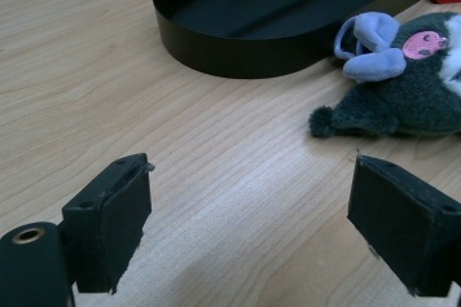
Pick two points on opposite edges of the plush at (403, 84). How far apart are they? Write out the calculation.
Real span ~ 6.1 cm
Opposite edges: (403, 25), (403, 132)
Span in pixels = 132 - 25 = 107 px
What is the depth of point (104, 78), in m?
0.21
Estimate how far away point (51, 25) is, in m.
0.26
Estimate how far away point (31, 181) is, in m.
0.15
